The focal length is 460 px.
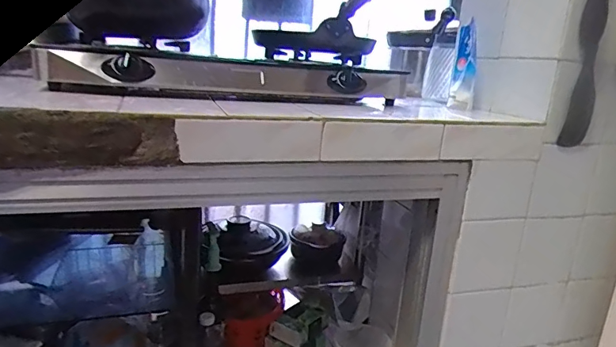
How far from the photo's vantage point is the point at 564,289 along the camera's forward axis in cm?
97.3

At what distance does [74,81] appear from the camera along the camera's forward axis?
76.9 centimetres

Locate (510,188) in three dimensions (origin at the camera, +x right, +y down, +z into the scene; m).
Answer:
(0.383, 0.028, 0.863)

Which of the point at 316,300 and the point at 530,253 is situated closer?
the point at 530,253

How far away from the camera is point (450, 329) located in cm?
90.6

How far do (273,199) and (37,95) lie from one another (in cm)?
48.4

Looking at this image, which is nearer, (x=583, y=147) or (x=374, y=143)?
(x=374, y=143)

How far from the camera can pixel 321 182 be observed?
757mm

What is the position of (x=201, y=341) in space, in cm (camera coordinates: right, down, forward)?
(-24.2, 38.0, 103.6)

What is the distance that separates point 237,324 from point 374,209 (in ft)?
1.474

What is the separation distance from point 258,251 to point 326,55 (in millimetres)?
506

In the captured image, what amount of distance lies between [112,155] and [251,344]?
708mm

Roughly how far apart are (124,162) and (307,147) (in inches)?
10.69

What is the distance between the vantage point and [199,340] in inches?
40.77

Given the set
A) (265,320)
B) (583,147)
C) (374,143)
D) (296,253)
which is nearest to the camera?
(374,143)

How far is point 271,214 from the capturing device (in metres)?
1.494

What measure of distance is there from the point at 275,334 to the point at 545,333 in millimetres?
632

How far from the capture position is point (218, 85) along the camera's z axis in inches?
32.91

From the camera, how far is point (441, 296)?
88.5 centimetres

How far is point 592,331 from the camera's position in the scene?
3.358 feet

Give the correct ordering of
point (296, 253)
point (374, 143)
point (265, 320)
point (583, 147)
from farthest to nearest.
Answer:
1. point (296, 253)
2. point (265, 320)
3. point (583, 147)
4. point (374, 143)

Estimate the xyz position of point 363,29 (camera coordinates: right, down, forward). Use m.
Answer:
(0.179, -0.468, 1.486)

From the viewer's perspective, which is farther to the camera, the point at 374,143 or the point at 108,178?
the point at 374,143
